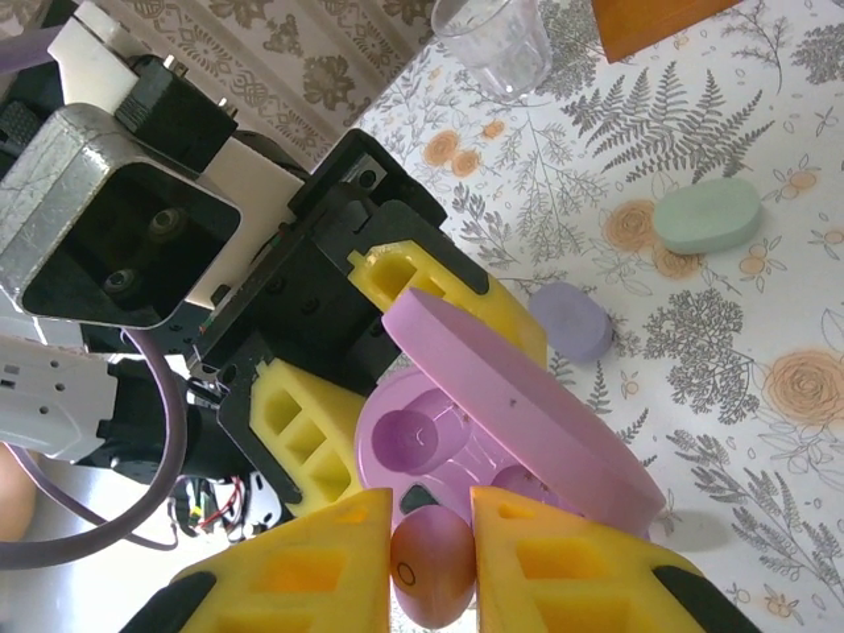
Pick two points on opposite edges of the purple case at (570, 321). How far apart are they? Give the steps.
Actual size: about 6.2 cm
Edge pixels: (538, 288), (603, 354)
Apparent size = sqrt((603 - 538)^2 + (354 - 288)^2) = 93 px
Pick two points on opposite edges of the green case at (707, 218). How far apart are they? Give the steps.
Actual size: about 4.5 cm
Edge pixels: (700, 182), (715, 252)
Apparent size = sqrt((715 - 700)^2 + (252 - 182)^2) = 72 px
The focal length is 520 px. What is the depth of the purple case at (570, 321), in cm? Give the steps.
Depth = focal length * actual size / apparent size = 520 * 6.2 / 93 = 34.7 cm
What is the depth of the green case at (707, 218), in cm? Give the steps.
Depth = focal length * actual size / apparent size = 520 * 4.5 / 72 = 32.5 cm
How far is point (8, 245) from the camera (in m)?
0.101
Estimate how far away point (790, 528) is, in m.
0.255
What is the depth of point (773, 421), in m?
0.275
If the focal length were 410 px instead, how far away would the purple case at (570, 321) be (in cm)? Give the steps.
Depth = focal length * actual size / apparent size = 410 * 6.2 / 93 = 27.3 cm
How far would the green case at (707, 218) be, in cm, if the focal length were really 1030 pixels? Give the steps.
Depth = focal length * actual size / apparent size = 1030 * 4.5 / 72 = 64.4 cm
